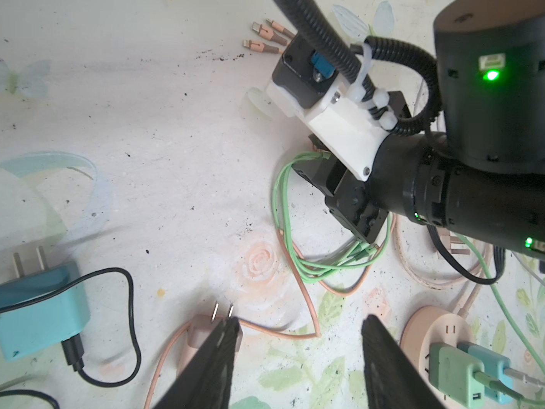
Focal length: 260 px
[request] Is the teal plug located at (39, 325) positioned less than 9 cm from the arm's fingertips? Format: JSON
[reply] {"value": false}
